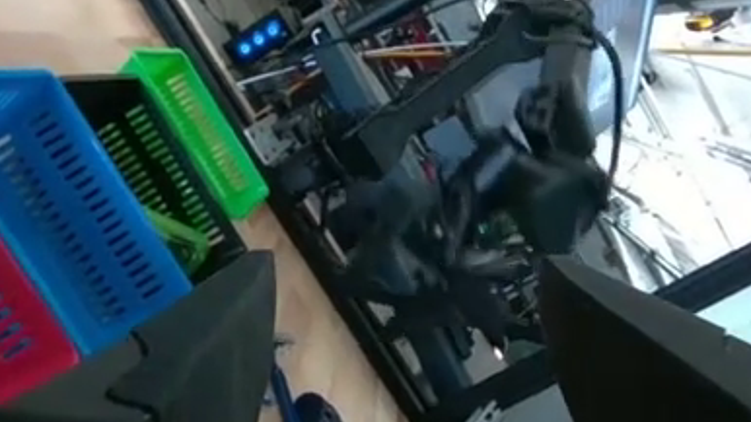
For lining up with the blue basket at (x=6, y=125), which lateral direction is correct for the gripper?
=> left
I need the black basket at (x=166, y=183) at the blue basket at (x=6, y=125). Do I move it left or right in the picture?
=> left
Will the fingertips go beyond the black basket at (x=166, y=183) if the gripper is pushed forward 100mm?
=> No
